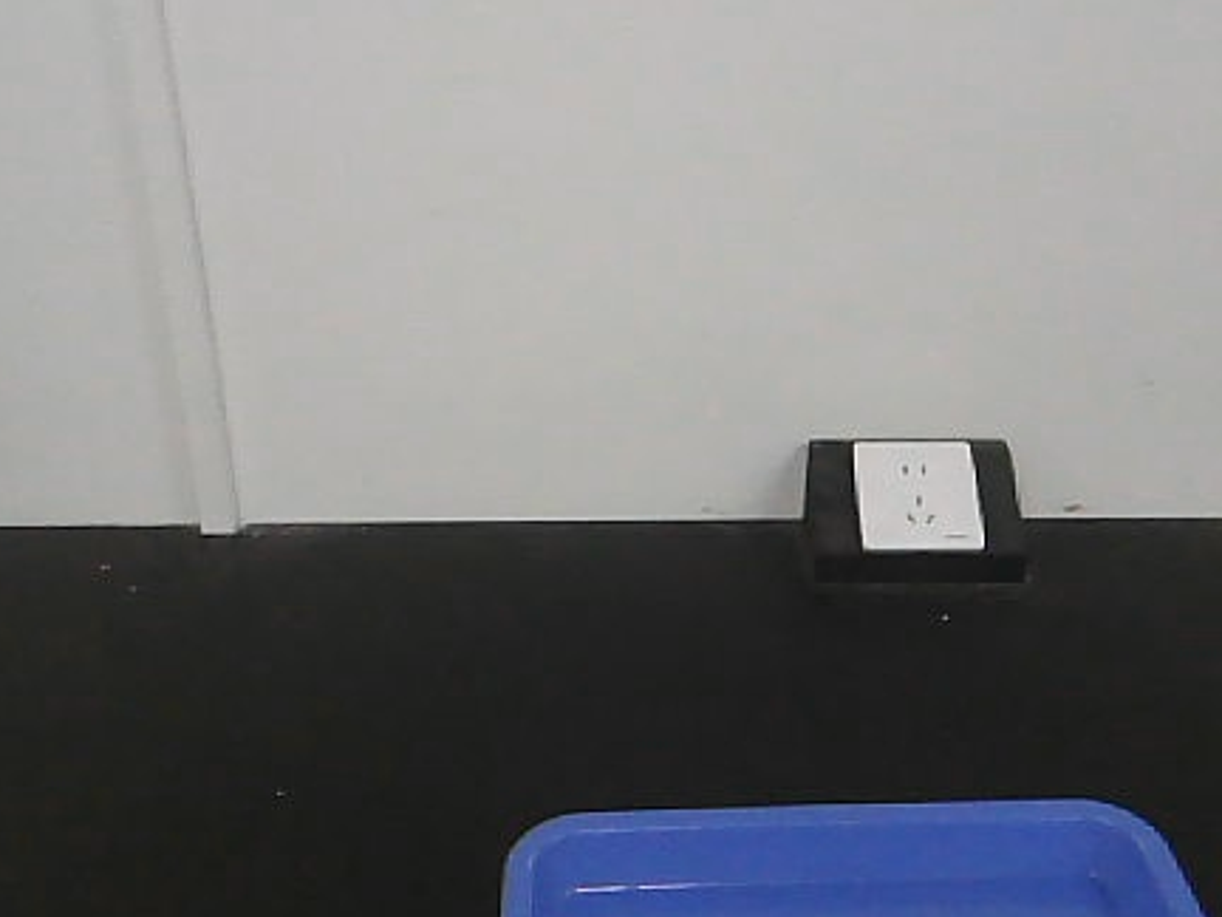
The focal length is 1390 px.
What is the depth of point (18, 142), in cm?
93.3
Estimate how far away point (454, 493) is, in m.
1.04
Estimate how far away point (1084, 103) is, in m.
0.93
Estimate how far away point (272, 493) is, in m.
1.04
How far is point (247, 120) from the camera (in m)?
0.92
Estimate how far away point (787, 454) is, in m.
1.03
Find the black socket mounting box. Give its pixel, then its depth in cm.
(881, 513), 96.9 cm
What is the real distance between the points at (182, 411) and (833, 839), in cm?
57.2
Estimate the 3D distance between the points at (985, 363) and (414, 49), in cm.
45.0
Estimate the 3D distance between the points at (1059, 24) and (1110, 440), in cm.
30.7
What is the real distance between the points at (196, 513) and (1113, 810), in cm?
67.9
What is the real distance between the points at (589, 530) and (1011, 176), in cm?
39.6
